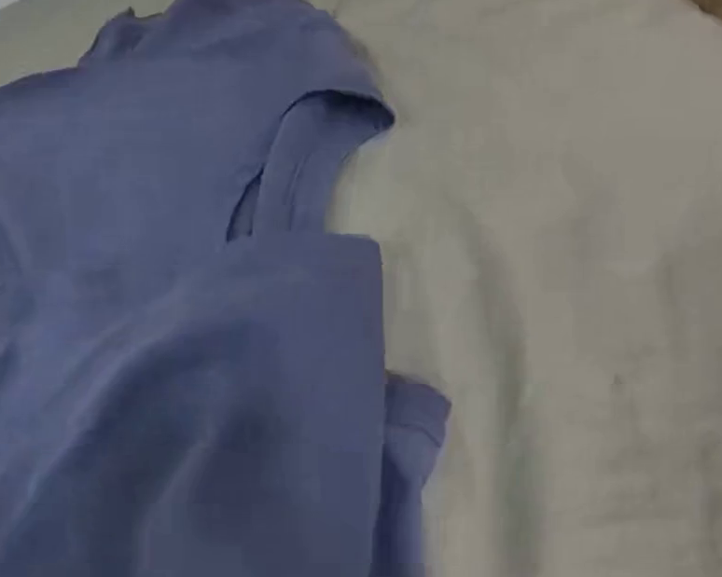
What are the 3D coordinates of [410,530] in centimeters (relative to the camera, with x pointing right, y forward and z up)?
(1.8, 16.0, -7.8)

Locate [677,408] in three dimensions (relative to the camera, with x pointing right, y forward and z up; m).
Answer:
(0.111, 0.163, -0.035)

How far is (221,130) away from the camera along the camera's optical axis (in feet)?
0.954

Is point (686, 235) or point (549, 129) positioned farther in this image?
point (549, 129)

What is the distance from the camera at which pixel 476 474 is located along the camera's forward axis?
0.491 feet

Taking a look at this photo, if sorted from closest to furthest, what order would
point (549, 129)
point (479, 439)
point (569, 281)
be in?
point (479, 439) → point (569, 281) → point (549, 129)

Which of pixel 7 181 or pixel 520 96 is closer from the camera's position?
pixel 520 96

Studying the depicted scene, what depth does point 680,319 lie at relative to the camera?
18.9cm

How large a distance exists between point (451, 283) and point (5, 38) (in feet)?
2.459

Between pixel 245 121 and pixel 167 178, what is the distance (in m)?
0.062

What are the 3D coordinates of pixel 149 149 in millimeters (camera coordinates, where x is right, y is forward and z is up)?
(-135, 332, 98)

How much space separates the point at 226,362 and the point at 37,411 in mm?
93

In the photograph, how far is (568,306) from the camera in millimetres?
193

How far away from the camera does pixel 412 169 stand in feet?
0.823

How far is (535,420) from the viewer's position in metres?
0.162

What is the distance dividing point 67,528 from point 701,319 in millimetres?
263

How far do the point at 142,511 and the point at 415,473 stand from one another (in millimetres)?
102

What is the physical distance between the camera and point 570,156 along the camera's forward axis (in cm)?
25.8

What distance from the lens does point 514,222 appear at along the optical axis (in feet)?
0.736

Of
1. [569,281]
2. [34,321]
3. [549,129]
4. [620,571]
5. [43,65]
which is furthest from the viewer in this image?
[43,65]

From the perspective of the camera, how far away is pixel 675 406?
163mm

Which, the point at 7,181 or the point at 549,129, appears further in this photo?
the point at 7,181

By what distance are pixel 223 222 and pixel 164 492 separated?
0.127m
